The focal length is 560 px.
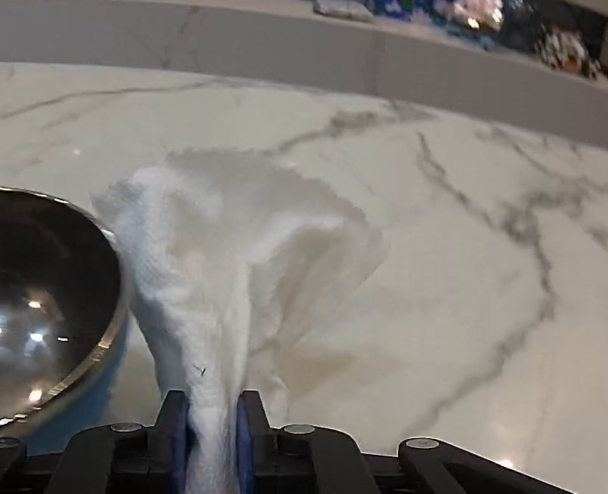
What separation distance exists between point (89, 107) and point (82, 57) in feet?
3.725

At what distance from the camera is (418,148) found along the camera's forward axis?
0.490m

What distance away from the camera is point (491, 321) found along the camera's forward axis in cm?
30.4

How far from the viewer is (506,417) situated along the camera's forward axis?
0.809 feet

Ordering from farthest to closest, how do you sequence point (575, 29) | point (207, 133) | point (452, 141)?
point (575, 29), point (452, 141), point (207, 133)

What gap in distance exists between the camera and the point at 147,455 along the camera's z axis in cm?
9.2

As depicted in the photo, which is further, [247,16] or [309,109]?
[247,16]

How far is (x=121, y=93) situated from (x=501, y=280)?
1.223 feet

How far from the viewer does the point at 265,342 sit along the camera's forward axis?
0.142 metres

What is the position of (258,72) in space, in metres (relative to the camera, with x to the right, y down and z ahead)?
(-0.112, -0.467, 1.466)

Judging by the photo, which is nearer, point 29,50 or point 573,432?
point 573,432

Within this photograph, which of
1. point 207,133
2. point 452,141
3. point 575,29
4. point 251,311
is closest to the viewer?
point 251,311

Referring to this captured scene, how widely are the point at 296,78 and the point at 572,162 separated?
3.412 ft

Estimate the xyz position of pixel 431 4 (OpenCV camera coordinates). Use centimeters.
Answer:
(39.6, -70.9, 154.0)

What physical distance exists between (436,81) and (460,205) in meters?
1.147

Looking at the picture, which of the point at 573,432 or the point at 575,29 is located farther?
the point at 575,29

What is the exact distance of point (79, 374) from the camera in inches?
5.01

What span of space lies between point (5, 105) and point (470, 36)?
4.383ft

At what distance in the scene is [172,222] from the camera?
14.2 cm

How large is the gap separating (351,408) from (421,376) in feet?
0.140

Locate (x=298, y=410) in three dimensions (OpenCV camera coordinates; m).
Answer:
(-0.001, 0.069, 0.232)

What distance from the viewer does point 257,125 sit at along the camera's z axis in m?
0.478

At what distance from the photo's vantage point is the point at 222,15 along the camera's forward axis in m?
1.389
